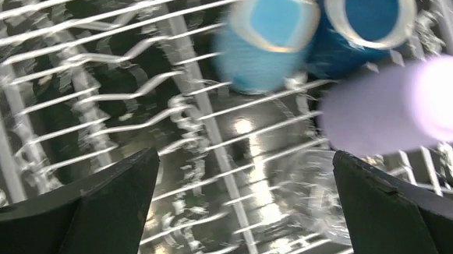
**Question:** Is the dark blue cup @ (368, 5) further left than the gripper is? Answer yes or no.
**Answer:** no

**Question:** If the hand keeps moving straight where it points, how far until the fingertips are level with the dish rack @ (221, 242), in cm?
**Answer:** 2.9cm from the fingertips.

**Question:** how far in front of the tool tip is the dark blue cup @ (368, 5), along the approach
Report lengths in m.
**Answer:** Around 0.153m forward.

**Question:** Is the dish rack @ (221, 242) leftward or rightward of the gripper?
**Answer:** I'd say left.

